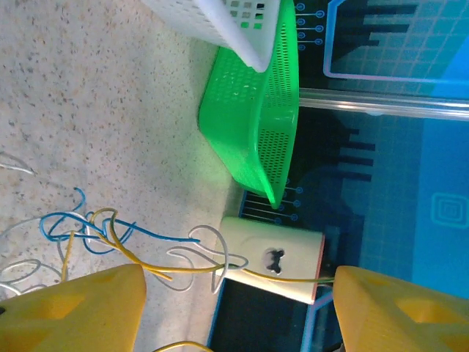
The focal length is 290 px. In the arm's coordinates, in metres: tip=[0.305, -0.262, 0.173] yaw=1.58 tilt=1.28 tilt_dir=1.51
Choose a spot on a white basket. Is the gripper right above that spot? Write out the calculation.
White basket: at (230, 26)
Going straight down, the gripper lands: left of the image
Gap right in the image ≈ 0.149 m
Gap up in the image ≈ 0.065 m
Image right, in the arm's axes = (cos(yaw), sin(yaw)) = (cos(1.58), sin(1.58)) = (-0.009, 1.000)
Image up, in the arm's axes = (-sin(yaw), cos(yaw)) = (-1.000, -0.009)
Move = gap right · image right + gap up · image up = 0.149 · (-0.009, 1.000) + 0.065 · (-1.000, -0.009) = (-0.066, 0.148) m
Goal = tip + move = (0.305, -0.262) + (-0.066, 0.148) = (0.239, -0.114) m
Length of the move = √((-0.066)² + 0.148²) = 0.162 m
Lined up (within 0.02 m)? 0.162 ≥ 0.02, so no
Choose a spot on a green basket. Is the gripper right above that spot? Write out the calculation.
Green basket: at (248, 116)
Going straight down, the gripper lands: left of the image
Gap right in the image ≈ 0.266 m
Gap up in the image ≈ -0.041 m
Image right, in the arm's axes = (cos(yaw), sin(yaw)) = (cos(1.58), sin(1.58)) = (-0.009, 1.000)
Image up, in the arm's axes = (-sin(yaw), cos(yaw)) = (-1.000, -0.009)
Move = gap right · image right + gap up · image up = 0.266 · (-0.009, 1.000) + (-0.041) · (-1.000, -0.009) = (0.039, 0.266) m
Goal = tip + move = (0.305, -0.262) + (0.039, 0.266) = (0.344, 0.004) m
Length of the move = √(0.039² + 0.266²) = 0.269 m
Lined up (within 0.02 m)? 0.269 ≥ 0.02, so no
